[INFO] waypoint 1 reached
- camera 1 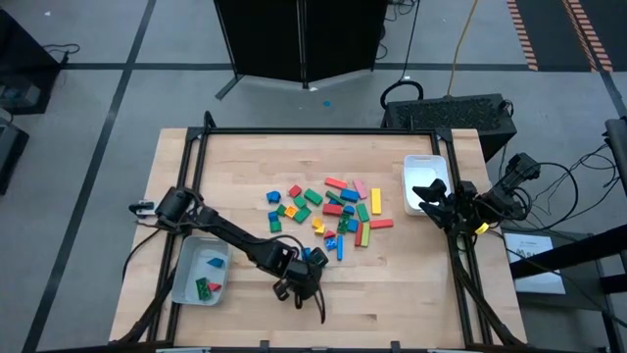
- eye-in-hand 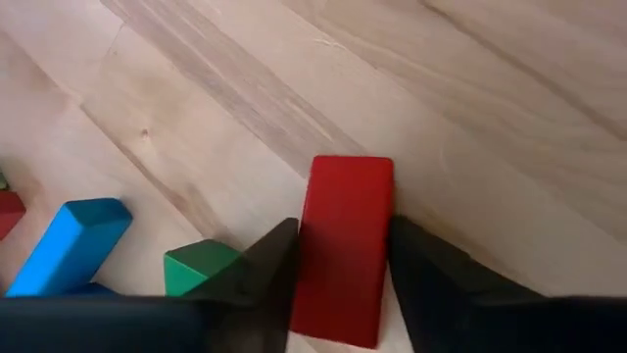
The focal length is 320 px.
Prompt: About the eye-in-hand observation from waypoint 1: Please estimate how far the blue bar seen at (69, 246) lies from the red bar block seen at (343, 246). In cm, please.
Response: 9.8

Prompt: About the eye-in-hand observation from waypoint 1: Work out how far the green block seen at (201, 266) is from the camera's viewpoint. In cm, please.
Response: 9.4

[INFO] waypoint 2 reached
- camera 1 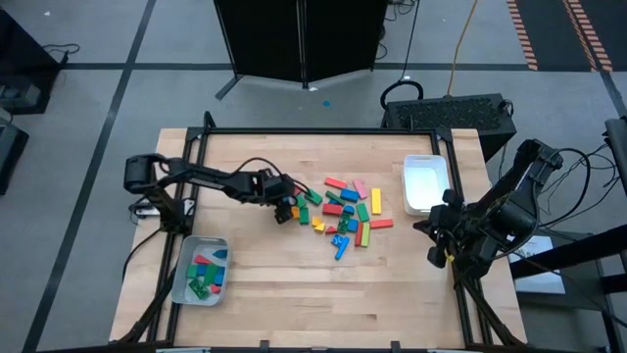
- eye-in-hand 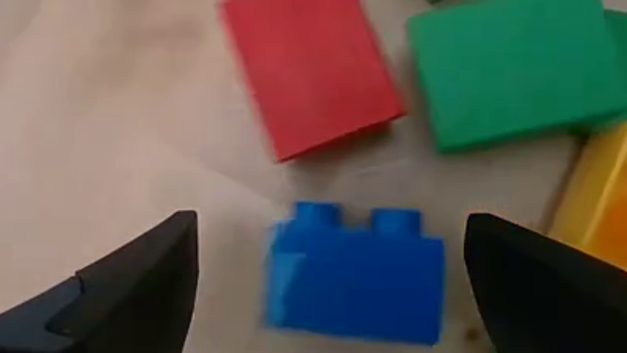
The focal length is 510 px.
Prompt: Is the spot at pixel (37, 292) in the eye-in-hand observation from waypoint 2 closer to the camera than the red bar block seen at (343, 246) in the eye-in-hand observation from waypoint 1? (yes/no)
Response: no

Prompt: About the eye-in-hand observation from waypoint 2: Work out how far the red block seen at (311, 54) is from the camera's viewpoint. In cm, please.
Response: 10.7

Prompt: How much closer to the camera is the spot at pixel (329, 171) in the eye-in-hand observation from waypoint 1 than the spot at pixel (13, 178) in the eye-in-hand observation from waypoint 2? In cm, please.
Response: 3.8

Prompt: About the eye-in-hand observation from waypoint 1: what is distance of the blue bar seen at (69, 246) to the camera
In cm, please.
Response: 11.2

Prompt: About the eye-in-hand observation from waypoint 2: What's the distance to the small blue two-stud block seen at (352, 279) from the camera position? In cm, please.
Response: 9.3

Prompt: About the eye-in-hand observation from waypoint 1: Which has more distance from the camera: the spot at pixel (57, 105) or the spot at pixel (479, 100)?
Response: spot at pixel (57, 105)

